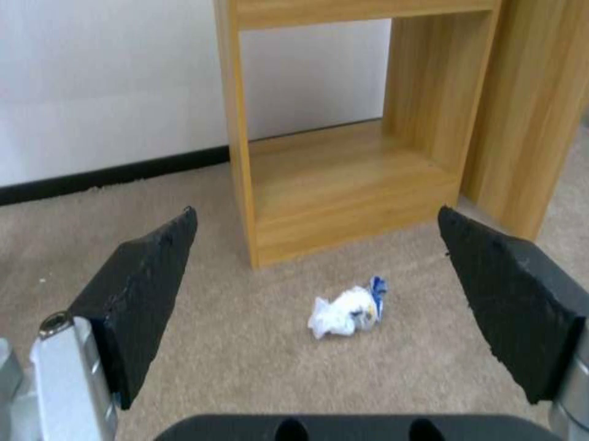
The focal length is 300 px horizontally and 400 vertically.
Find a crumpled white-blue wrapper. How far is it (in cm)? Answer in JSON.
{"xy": [346, 313], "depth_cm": 54.6}
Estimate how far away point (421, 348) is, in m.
0.540
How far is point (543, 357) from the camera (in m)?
0.075
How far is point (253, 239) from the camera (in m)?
0.663
